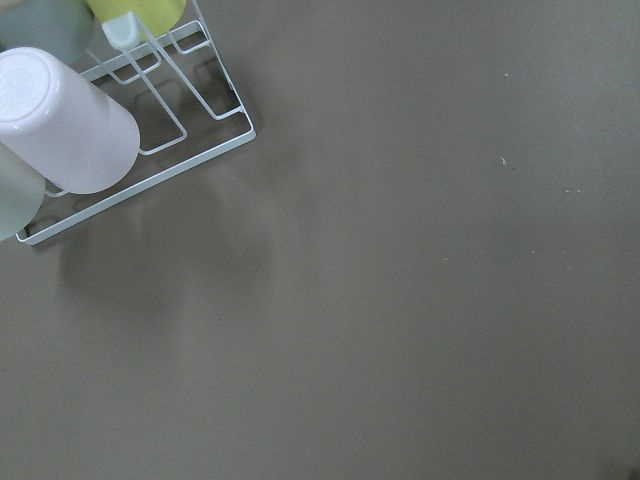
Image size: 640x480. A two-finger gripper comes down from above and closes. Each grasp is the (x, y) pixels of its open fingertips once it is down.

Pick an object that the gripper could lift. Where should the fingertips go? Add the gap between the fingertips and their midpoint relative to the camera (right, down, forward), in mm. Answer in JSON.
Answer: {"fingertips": [[136, 176], [145, 201]], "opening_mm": 26, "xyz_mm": [-164, -49, 426]}

